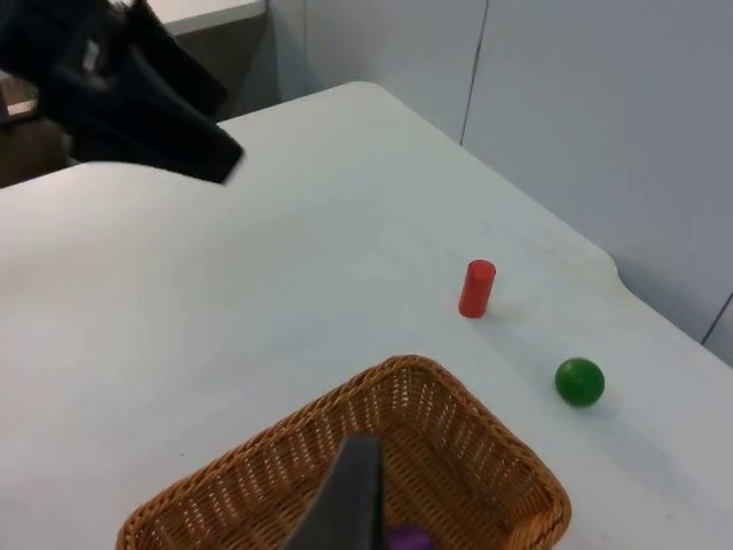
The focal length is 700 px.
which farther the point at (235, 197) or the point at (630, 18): The point at (235, 197).
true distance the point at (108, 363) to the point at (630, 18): 61.3 cm.
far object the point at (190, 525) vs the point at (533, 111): The point at (533, 111).
